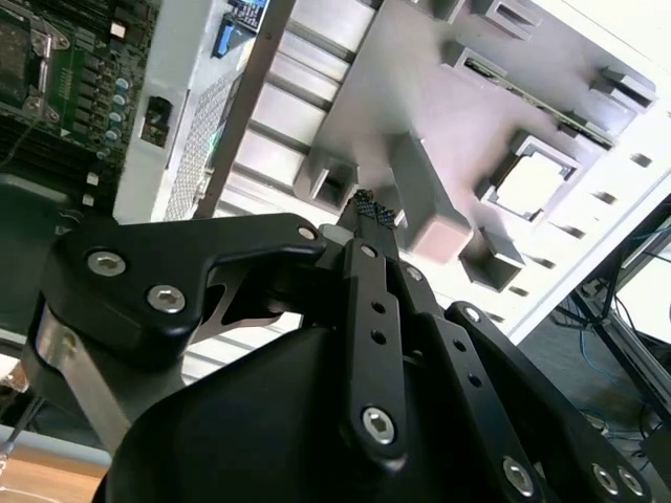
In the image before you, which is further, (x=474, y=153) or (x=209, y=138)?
(x=474, y=153)

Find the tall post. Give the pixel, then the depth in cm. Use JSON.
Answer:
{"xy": [426, 210], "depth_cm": 22.8}

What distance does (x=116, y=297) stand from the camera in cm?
6.8

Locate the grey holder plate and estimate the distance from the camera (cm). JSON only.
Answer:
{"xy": [420, 89], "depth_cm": 31.4}

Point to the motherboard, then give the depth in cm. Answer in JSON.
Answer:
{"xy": [100, 73], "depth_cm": 29.3}

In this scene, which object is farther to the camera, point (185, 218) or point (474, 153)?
point (474, 153)

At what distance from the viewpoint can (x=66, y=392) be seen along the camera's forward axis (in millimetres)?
82

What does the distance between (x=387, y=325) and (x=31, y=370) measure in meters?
0.07

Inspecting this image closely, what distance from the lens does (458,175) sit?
13.83 inches

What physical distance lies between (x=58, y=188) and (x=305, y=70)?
22.4 cm

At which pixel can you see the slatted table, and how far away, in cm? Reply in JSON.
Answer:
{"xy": [304, 105], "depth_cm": 32.5}

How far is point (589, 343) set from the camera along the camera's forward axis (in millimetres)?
1608

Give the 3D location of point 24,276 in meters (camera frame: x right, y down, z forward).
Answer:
(-0.196, 0.017, 0.261)

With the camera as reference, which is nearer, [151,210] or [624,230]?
[151,210]

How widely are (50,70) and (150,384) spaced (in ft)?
1.03

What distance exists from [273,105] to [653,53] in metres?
0.29

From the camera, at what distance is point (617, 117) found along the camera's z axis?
323mm

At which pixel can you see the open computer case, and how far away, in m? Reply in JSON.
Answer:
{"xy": [184, 73], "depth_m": 0.154}

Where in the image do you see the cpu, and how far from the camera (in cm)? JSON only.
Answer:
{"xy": [527, 186], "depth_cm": 34.0}

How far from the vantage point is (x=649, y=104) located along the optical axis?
0.969 feet

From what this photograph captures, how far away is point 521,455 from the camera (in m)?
0.07

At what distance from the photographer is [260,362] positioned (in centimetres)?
7.3

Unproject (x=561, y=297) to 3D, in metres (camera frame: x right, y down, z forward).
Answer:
(0.238, 0.050, 0.432)
